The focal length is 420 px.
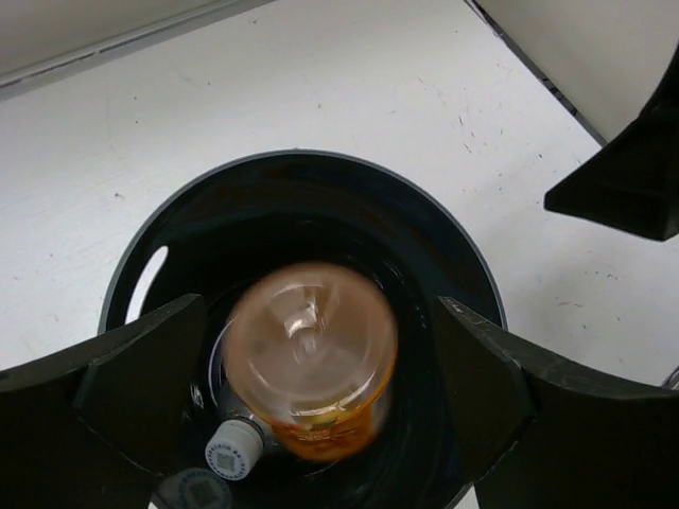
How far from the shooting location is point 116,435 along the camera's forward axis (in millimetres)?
91

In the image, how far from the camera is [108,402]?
88 mm

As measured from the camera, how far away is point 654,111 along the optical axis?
0.669ft

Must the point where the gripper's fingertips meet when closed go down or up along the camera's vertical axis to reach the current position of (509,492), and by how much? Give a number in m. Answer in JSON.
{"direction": "down", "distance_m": 0.032}

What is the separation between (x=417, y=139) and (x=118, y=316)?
17.63 inches

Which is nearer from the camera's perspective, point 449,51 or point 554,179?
point 554,179

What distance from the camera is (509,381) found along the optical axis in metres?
0.084

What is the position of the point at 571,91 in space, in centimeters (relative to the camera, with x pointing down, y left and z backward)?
(-26.8, -38.5, -66.1)

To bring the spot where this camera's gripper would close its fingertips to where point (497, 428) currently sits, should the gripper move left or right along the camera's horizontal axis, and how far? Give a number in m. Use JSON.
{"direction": "right", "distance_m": 0.042}

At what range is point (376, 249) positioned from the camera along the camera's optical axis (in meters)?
0.253

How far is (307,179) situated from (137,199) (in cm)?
30.2

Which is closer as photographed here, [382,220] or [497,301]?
[497,301]

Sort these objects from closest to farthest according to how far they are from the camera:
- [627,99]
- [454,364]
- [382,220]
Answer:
[454,364] < [382,220] < [627,99]

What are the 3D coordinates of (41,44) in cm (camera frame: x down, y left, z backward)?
(-25.1, 33.9, -48.2)

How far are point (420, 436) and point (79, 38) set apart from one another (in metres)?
0.581

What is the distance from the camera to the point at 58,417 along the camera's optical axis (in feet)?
0.238

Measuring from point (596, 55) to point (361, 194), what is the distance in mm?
600

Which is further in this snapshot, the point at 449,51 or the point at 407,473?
the point at 449,51

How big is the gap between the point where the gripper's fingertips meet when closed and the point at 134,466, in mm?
74

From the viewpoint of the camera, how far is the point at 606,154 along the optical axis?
234 millimetres

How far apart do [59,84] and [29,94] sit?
0.034 m

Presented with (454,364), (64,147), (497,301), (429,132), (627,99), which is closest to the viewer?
(454,364)

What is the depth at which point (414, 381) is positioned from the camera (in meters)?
0.252

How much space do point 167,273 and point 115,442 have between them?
0.141m

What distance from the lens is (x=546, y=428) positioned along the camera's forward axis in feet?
0.230

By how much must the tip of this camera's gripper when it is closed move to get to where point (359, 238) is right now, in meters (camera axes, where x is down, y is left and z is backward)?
(-0.029, -0.022, -0.102)

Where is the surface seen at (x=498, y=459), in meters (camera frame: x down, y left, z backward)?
(0.044, -0.037, -0.091)
